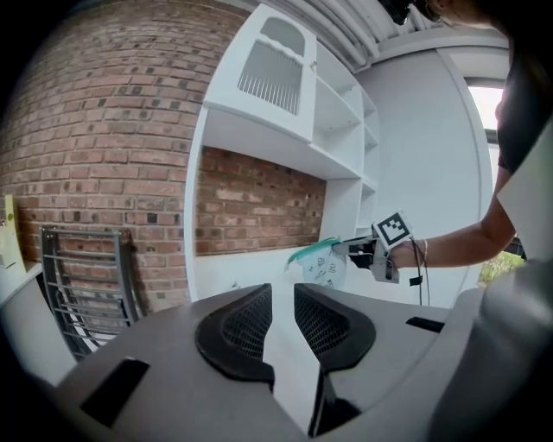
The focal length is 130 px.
depth from camera for pixel (223, 139)
Answer in millimetres. -> Approx. 366 millimeters.
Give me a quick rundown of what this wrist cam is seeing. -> The gripper's two dark textured fingers are in the foreground, facing a white cabinet unit with shelves against brick. On the right, a person's arm reaches in with another gripper-like device near a clear bag with a teal edge. A dark metal rack stands at the left.
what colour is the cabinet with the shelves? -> White
which one is more distant pixel (340, 306) or the pouch at (323, 265) -> The pouch at (323, 265).
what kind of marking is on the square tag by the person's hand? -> A black and white fiducial-style pattern
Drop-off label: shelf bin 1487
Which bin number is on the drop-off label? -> The drop-off label says shelf bin 1487.
